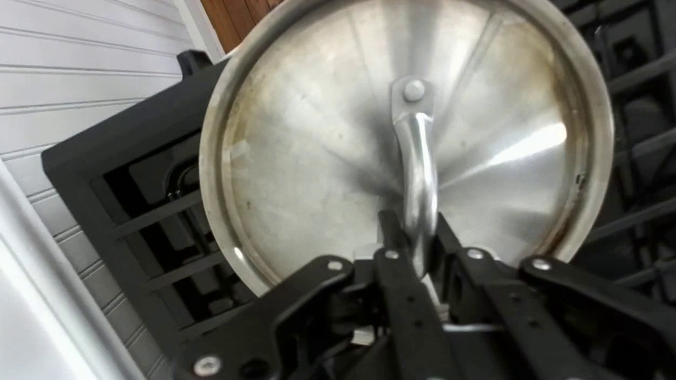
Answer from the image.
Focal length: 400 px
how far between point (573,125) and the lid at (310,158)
about 0.123 metres
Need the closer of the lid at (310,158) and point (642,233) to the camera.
the lid at (310,158)
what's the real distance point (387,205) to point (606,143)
about 0.103 metres
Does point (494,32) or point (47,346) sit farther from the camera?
point (47,346)
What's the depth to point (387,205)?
about 0.182 metres
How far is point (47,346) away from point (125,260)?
about 0.119 metres
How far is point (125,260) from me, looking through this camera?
about 0.321 metres
